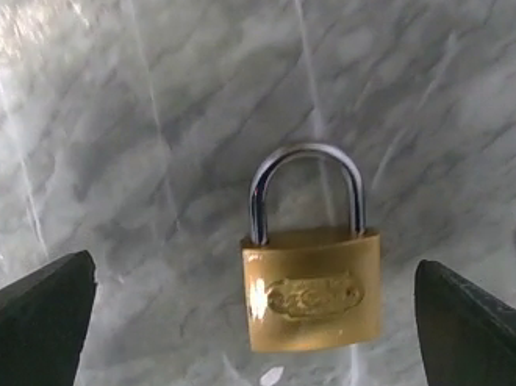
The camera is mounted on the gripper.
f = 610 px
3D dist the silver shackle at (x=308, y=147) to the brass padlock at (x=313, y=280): 3.5 cm
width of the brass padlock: 3.6 cm
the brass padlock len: 5.6 cm
